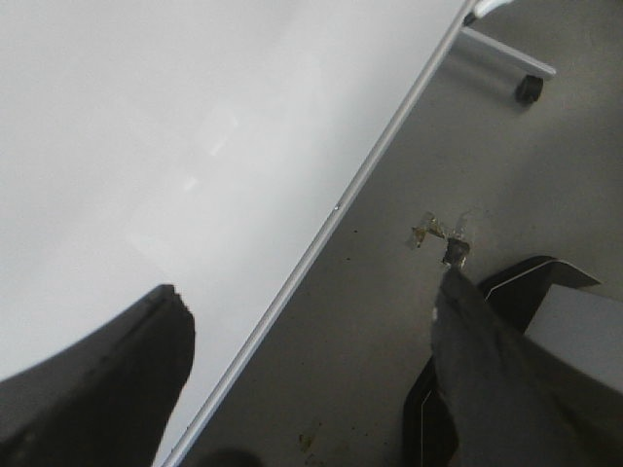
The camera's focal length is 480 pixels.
In this picture, how far from the camera is point (457, 358), in m? A rough figure will do. Answer in JSON. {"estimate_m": 0.10}
What is the distance between point (603, 131) and point (165, 185), measured point to point, in m? A rough figure will do. Answer in JSON. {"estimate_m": 1.16}
does the camera sit more than 0.4 meters from point (65, 227)
Answer in JSON. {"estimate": false}
I'd like the distance from the camera to point (411, 419). Measure in m. A rough figure will do. Answer in JSON. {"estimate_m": 0.99}
I want to know how far point (165, 185) is from the camera. Measure in m. A rough figure will do. Answer in JSON. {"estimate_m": 0.32}
Estimate the camera's range to point (407, 87). Measure in m. A rough figure will do. Answer in JSON. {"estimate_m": 0.47}
